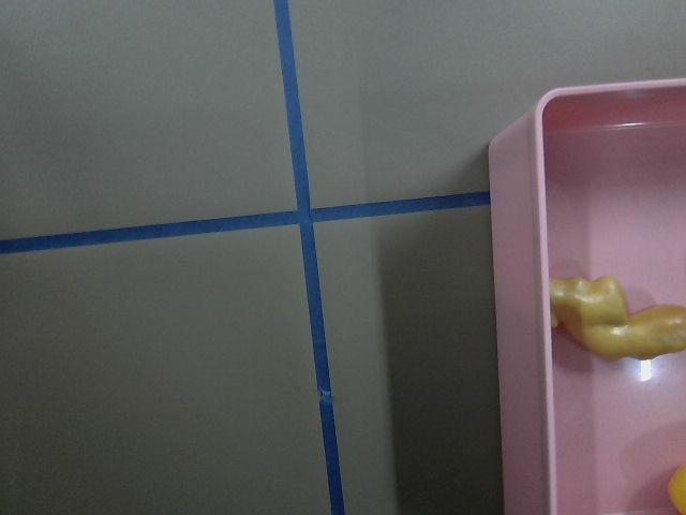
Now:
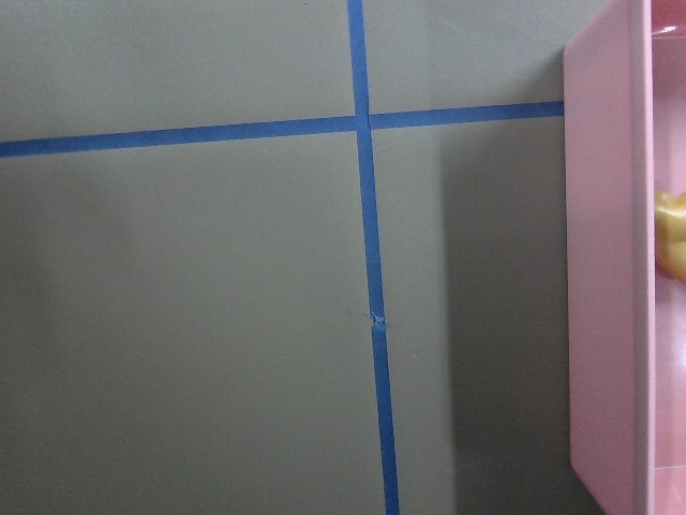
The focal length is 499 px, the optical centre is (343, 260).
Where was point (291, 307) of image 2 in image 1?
[244, 385]
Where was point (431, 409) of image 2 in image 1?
[376, 472]
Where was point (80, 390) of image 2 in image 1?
[53, 465]
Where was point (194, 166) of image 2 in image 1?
[149, 261]
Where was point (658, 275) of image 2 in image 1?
[580, 347]
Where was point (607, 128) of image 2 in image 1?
[517, 237]
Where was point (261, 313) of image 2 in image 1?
[216, 392]
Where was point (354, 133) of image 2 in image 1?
[297, 226]
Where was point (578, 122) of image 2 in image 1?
[499, 218]
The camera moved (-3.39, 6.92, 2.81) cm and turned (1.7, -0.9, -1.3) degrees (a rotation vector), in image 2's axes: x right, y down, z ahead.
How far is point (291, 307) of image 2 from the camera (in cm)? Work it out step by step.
Same point in image 1: (244, 385)
Lens distortion: small
Corrected for the turn = (244, 385) rotated by (-1.7, 0.9, 1.3) degrees = (248, 398)
Shift in y = 398 - 307 = 91 px
Pixels from centre = 398 - 260 = 138 px
Depth = (focal length × move down - pixels from centre × move ahead) / shift = (499 × 6.92 - 138 × 2.81) / 91 = (3453.08 - 387.78) / 91 = 3065.3 / 91 = 33.7 cm
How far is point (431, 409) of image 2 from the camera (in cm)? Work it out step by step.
Same point in image 1: (376, 472)
Lens distortion: small
Corrected for the turn = (376, 472) rotated by (-1.7, 0.9, 1.3) degrees = (379, 491)
Shift in y = 491 - 409 = 82 px
Pixels from centre = 491 - 260 = 231 px
Depth = (focal length × move down - pixels from centre × move ahead) / shift = (499 × 6.92 - 231 × 2.81) / 82 = (3453.08 - 649.11) / 82 = 2803.97 / 82 = 34.2 cm
